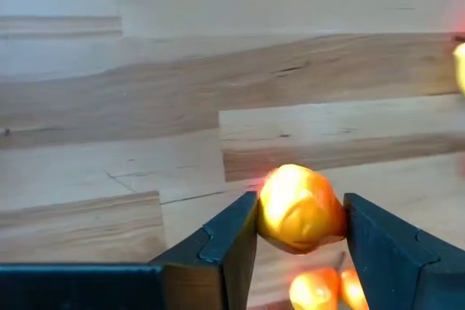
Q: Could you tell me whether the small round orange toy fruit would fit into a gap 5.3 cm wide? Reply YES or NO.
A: YES
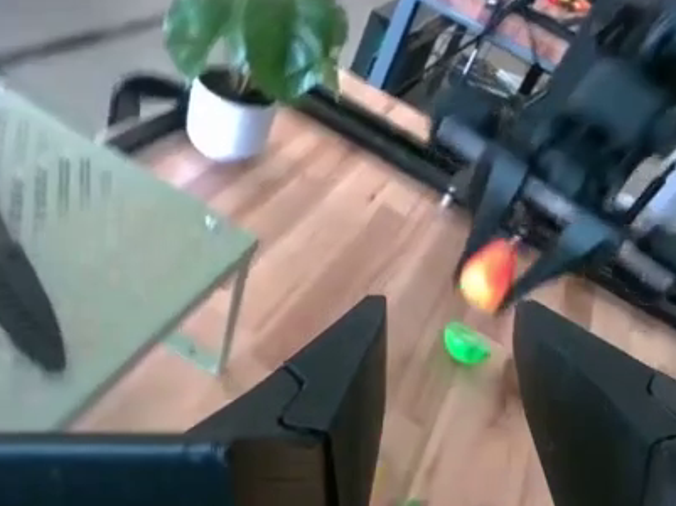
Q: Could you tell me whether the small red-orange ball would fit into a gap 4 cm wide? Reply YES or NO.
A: YES
